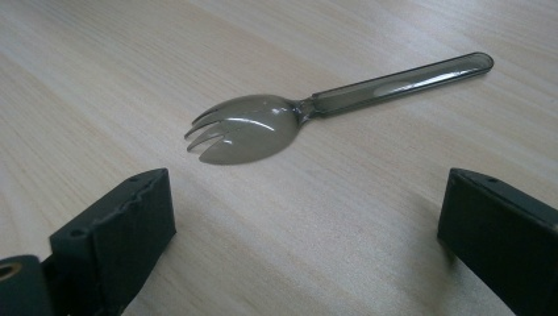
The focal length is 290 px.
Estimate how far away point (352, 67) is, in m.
0.135
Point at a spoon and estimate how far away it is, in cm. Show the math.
Pixel: (257, 121)
Edges: (191, 143), (491, 68)
Span in the image = sqrt((491 - 191)^2 + (143 - 68)^2) = 309 px
True span ≈ 13.8 cm
Distance from the camera = focal length * true span / span in the image = 290 * 13.8 / 309 = 13.0 cm
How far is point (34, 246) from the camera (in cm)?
9.8
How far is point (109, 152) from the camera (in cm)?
11.4
